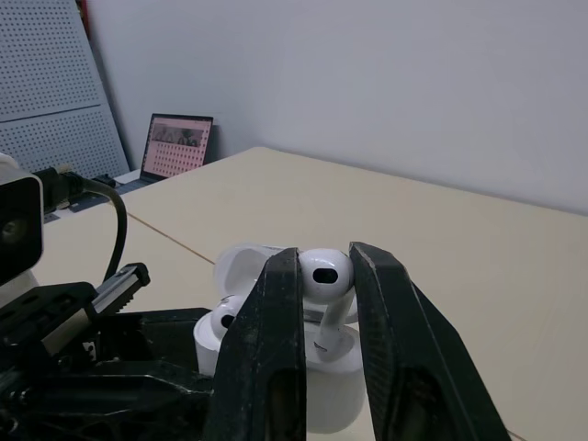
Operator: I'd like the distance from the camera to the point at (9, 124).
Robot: 38.3 inches or so.
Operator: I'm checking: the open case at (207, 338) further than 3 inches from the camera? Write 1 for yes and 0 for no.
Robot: 1
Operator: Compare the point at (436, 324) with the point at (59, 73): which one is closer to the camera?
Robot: Looks like the point at (436, 324).
